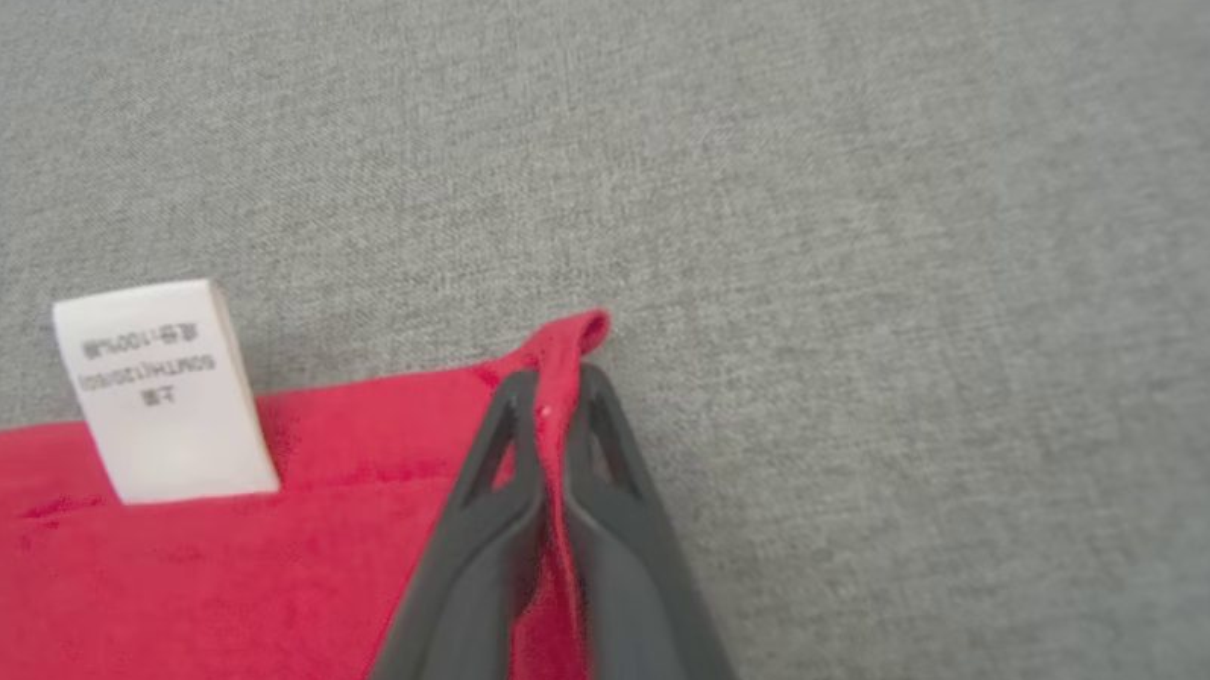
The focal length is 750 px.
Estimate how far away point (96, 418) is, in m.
0.104
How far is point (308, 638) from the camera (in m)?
0.098
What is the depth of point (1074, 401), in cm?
8.8
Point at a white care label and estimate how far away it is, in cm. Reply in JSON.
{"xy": [151, 351], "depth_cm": 10.0}
